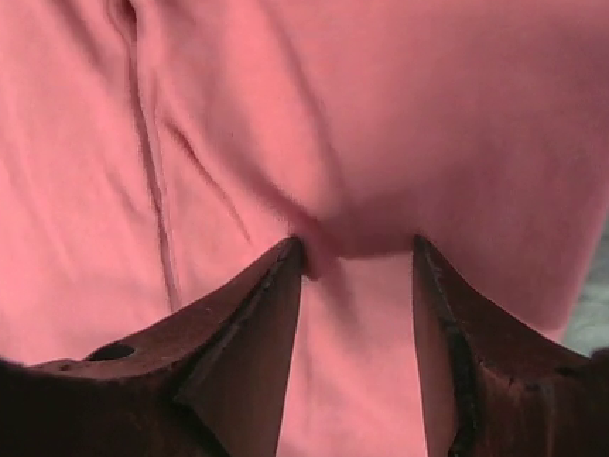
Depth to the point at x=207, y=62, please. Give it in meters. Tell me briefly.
About 0.140 m.
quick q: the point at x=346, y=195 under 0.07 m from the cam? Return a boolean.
False
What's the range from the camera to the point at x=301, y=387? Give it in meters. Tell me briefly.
0.184 m or so.
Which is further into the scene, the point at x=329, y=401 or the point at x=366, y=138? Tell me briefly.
The point at x=329, y=401 lies farther out.
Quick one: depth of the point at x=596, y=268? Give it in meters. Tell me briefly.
Maybe 0.134 m.
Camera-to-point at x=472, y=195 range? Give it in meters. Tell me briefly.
0.130 m, roughly.
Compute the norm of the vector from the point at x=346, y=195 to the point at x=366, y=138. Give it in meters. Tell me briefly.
Roughly 0.017 m.
